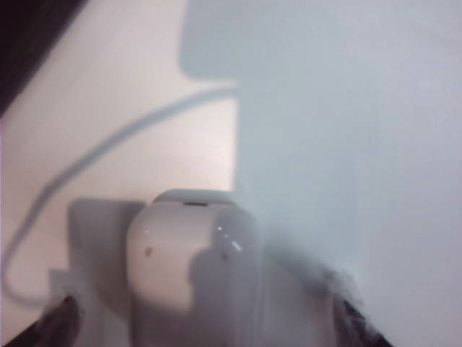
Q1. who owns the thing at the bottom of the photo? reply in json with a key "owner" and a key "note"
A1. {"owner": null, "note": "can't tell who owns it from a photo"}

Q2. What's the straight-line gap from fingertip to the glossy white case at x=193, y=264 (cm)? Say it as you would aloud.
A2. one centimetre

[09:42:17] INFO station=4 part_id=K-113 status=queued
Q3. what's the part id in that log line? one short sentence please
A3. the part id is K-113.

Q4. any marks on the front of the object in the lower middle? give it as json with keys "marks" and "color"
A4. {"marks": "small spots", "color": "brownish"}

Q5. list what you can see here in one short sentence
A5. there's a glossy white rounded case on a pale surface, some shadows, and dark blurry gripper tips at the bottom edge.

